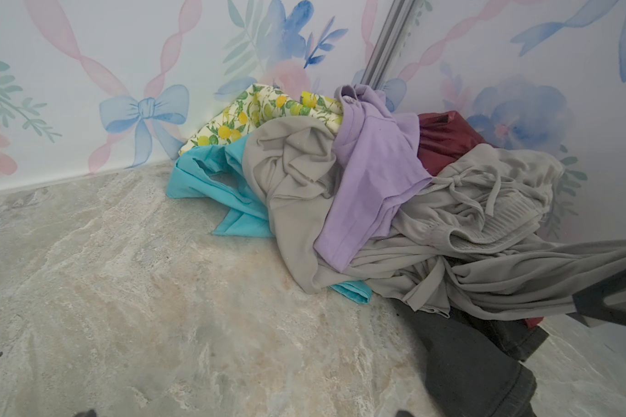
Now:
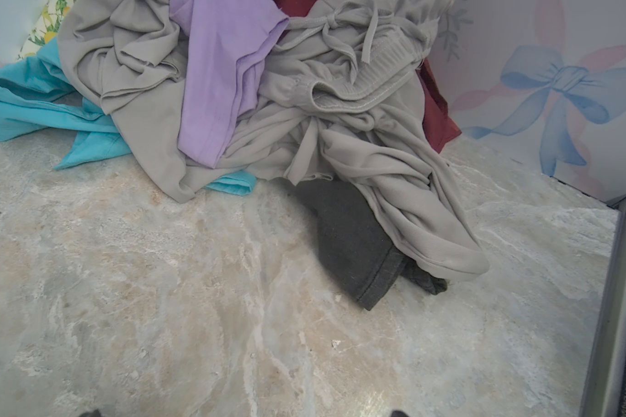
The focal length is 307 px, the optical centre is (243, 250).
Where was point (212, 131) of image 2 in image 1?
[345, 243]
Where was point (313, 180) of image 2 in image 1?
[431, 313]
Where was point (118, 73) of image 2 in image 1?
[285, 181]
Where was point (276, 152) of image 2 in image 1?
[398, 277]
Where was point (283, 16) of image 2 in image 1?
[427, 175]
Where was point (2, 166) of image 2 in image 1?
[171, 218]
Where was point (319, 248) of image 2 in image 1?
[427, 375]
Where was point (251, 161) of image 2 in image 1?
[373, 277]
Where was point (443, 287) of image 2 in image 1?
out of view
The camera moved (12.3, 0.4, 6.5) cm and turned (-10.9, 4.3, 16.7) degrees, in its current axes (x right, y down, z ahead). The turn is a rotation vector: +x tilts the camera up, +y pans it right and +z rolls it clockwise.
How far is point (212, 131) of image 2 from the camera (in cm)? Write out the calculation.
In image 1: (345, 243)
Lens distortion: small, but non-square pixels can throw off triangulation
Depth: about 34.7 cm
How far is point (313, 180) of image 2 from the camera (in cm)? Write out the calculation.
In image 1: (431, 313)
Lens distortion: small
Without the rotation = (431, 313) rotated by (10.9, -4.3, -16.7) degrees = (402, 203)
Parallax in x = 402 - 313 = 89 px
Pixels from centre = 402 - 243 = 159 px
Depth = (focal length * move right - pixels from centre * move ahead) / parallax = (307 * 12.3 - 159 * 6.5) / 89 = (3776.1 - 1033.5) / 89 = 2742.6 / 89 = 30.8 cm
